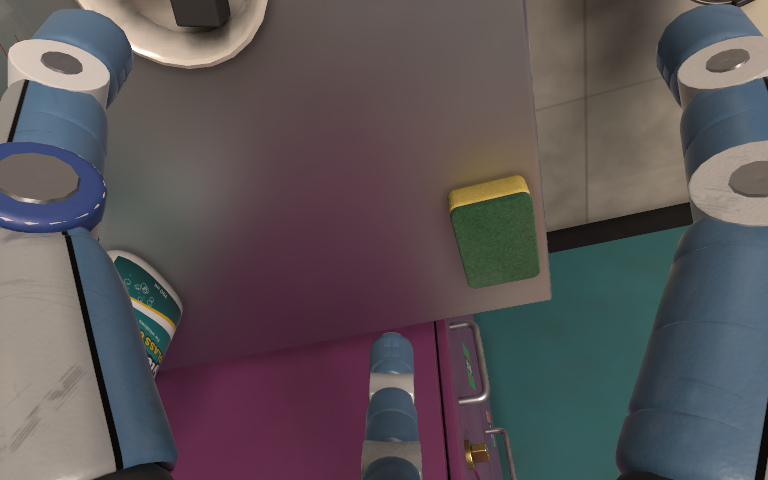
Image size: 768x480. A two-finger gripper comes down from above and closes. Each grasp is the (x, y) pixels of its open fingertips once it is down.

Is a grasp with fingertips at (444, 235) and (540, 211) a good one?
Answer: Yes

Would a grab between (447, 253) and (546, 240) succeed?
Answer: Yes

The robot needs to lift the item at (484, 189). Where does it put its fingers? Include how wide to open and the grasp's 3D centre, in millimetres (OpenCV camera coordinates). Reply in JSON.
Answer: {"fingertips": [[444, 238], [542, 217]], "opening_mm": 86, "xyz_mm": [96, -11, 394]}

